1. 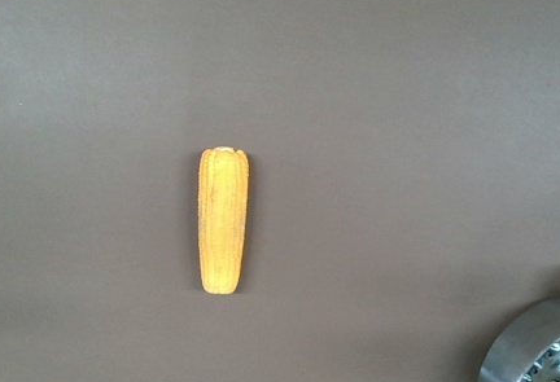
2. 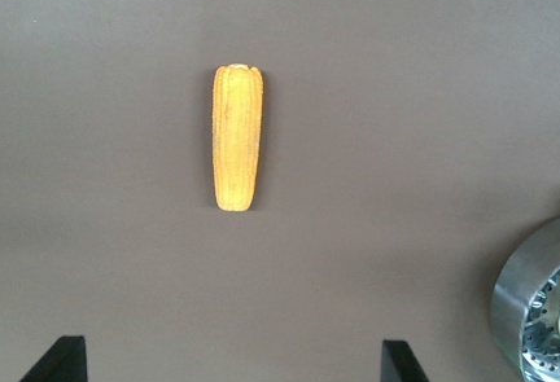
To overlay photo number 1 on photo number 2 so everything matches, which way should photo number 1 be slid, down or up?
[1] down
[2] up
[2] up
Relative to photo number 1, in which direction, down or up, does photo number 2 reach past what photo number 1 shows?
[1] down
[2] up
[1] down
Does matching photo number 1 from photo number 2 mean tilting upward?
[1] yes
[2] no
[1] yes
